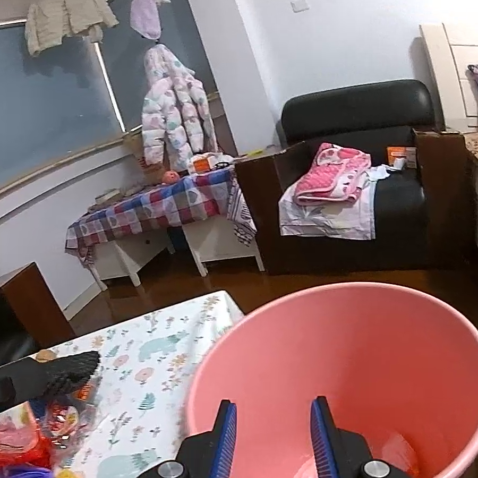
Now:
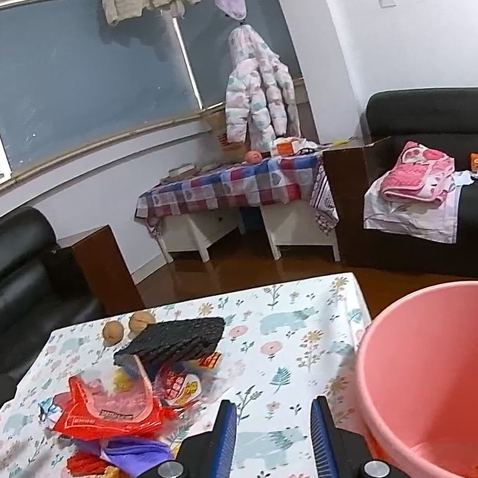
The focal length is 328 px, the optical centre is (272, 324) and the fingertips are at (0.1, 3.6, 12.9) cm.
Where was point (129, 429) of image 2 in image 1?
[17, 458]
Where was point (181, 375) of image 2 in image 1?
[64, 408]
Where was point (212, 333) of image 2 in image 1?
[84, 367]
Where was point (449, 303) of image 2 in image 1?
[313, 308]
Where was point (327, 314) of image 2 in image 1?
[194, 335]
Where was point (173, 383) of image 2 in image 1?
[58, 416]
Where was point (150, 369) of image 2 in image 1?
[38, 405]
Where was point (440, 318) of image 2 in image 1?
[304, 325]
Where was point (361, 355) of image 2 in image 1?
[198, 376]
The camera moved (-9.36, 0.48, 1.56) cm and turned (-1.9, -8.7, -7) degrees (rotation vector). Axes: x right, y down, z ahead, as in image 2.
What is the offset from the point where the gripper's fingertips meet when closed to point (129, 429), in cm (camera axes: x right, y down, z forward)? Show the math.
In image 1: (17, 458)
Lens distortion: too large to triangulate
Depth ≈ 22.4 cm
Right of the camera ≈ -10.8 cm
Down from the camera ≈ 8.0 cm
From the fingertips = (right, down, depth) - fingertips = (-10.8, 8.0, 22.4) - (0.1, 3.6, 12.9) = (-10.9, 4.4, 9.5) cm
Between the fingers? no
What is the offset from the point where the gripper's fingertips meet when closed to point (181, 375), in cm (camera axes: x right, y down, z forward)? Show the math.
In image 1: (64, 408)
Lens distortion: too large to triangulate
Depth ≈ 30.1 cm
Right of the camera ≈ -8.6 cm
Down from the camera ≈ 4.9 cm
From the fingertips = (right, down, depth) - fingertips = (-8.6, 4.9, 30.1) - (0.1, 3.6, 12.9) = (-8.7, 1.3, 17.2) cm
Between the fingers? no
